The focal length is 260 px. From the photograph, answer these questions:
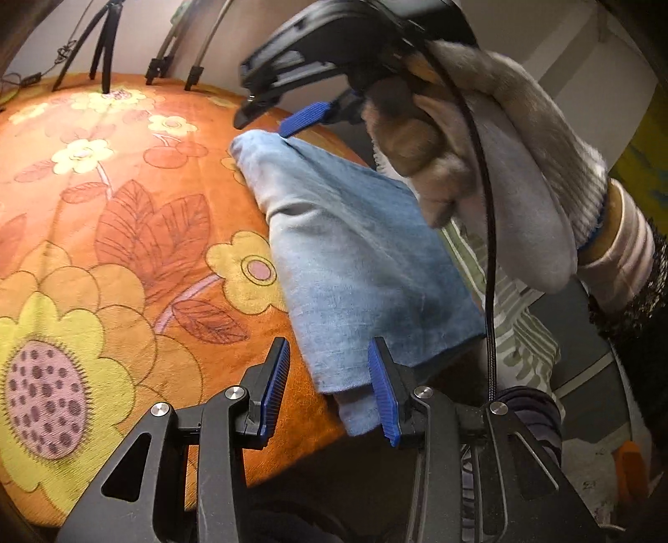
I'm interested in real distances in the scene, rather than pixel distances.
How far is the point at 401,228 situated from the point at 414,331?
13.7 cm

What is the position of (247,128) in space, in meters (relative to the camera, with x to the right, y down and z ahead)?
(-0.129, -0.231, 0.335)

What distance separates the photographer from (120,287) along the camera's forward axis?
0.10 metres

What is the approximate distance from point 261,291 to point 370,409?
0.322 ft

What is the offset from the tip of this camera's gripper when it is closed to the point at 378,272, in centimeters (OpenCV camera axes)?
(3.4, -3.8, 4.7)

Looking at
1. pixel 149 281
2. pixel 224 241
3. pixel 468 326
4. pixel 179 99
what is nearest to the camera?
pixel 149 281

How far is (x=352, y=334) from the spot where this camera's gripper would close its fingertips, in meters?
0.01

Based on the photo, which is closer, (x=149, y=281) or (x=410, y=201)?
(x=149, y=281)

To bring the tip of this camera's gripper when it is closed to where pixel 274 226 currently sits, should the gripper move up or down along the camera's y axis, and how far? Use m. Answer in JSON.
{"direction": "up", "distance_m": 0.068}

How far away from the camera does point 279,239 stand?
16.0 centimetres

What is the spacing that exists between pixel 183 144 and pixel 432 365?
0.31m

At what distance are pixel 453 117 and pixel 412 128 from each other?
0.070 ft

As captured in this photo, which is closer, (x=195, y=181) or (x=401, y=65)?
(x=401, y=65)

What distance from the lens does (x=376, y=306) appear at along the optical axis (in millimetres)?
153

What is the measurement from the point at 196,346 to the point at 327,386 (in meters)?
0.07

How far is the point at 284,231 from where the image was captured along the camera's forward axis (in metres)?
0.16

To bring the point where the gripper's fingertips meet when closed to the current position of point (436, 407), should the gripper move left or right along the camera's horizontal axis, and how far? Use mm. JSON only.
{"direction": "right", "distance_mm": 33}

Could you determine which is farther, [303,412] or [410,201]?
[410,201]

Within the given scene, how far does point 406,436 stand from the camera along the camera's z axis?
61 mm

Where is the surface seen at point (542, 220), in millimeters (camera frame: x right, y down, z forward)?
(91, -24, 78)

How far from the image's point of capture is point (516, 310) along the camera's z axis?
775 millimetres

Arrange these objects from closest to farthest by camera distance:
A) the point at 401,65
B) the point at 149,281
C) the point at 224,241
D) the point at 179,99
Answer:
the point at 401,65
the point at 149,281
the point at 224,241
the point at 179,99

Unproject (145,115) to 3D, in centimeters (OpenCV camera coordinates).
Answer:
(-23.4, -20.5, 20.8)

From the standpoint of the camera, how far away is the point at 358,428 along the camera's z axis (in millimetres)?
118

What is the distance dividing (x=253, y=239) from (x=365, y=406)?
141 mm

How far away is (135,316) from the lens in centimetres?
10.0

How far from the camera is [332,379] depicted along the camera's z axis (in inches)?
4.76
